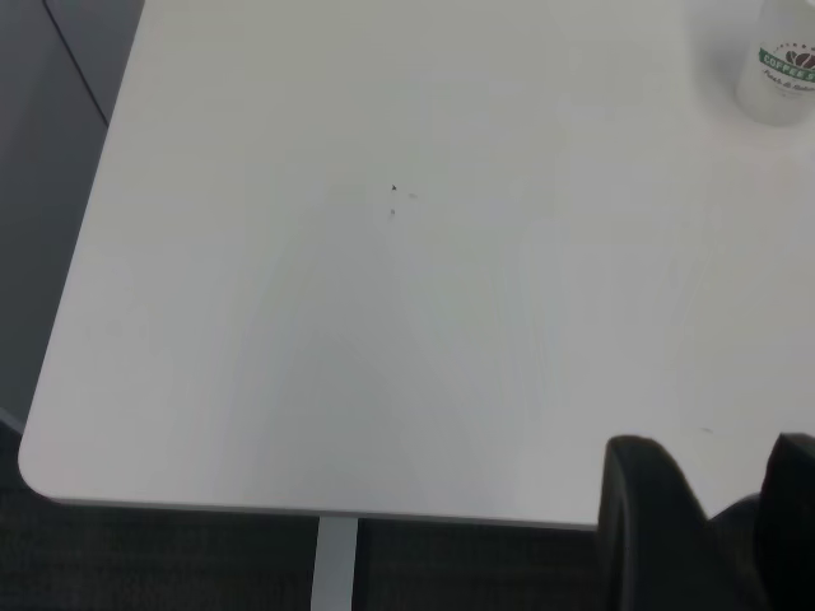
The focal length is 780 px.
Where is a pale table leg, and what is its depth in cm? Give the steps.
Position in the image: (335, 568)
Edge pixels: (315, 562), (355, 566)
Apparent size = √((355 - 315)² + (566 - 562)²) = 40 px
Actual size ≈ 5.8 cm
Depth = focal length × actual size / apparent size = 780 × 5.8 / 40 = 113.1 cm
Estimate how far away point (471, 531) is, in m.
1.189
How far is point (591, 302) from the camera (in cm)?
52.4
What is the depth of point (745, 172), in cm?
57.4
